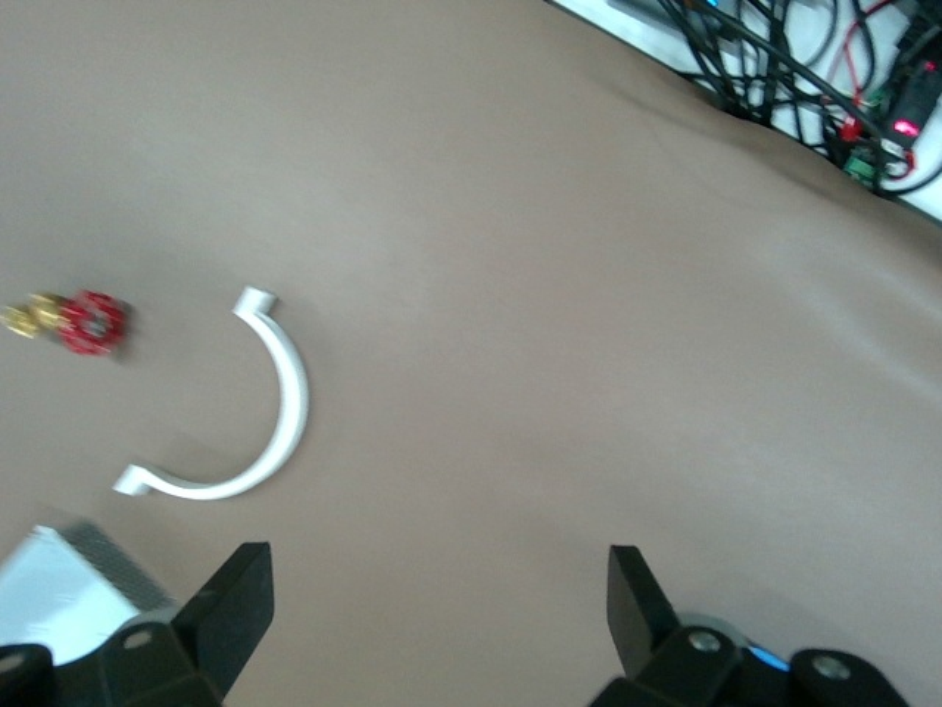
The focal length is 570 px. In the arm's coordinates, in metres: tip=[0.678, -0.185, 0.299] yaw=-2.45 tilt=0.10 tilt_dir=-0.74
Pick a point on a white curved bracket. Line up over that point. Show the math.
White curved bracket: pixel (253, 308)
Going straight down, the gripper lands at: (469, 441)
Gap right in the picture ~ -0.167 m
Gap up in the picture ~ 0.109 m
Picture right, in the arm's axes = (cos(yaw), sin(yaw)) = (cos(-2.45), sin(-2.45)) = (-0.770, -0.638)
Picture up, in the arm's axes = (-sin(yaw), cos(yaw)) = (0.638, -0.770)
Move = gap right * picture right + gap up * picture up = -0.167 * (-0.770, -0.638) + 0.109 * (0.638, -0.770) = (0.198, 0.023) m
Target = tip + move = (0.678, -0.185) + (0.198, 0.023) = (0.876, -0.162) m
Distance to move = sqrt(0.198**2 + 0.023**2) = 0.199 m
Lined up before moving (within 0.02 m)? 0.199 >= 0.02, so no
